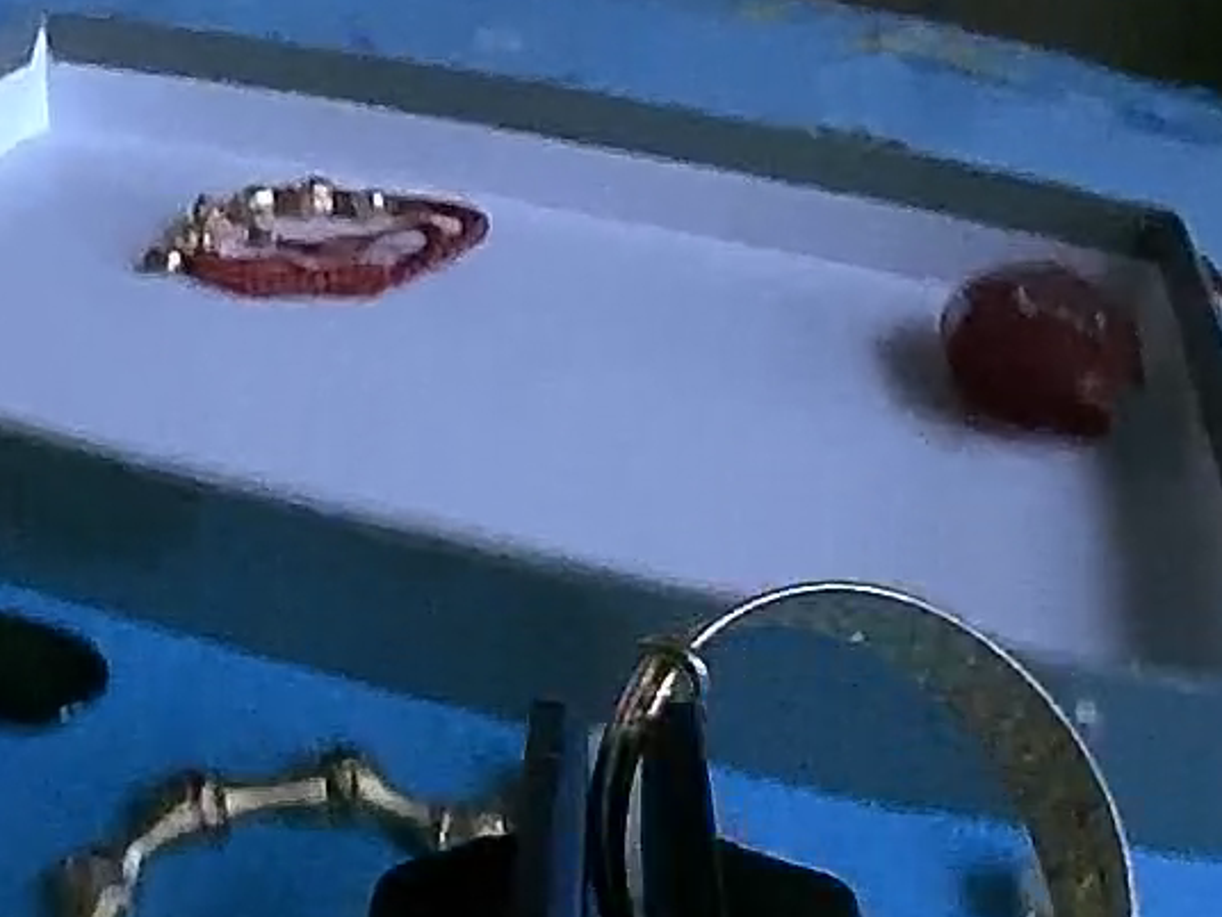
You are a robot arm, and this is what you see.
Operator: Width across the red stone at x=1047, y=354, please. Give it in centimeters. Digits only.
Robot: 4.1
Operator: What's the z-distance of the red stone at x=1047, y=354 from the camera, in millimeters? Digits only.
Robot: 266
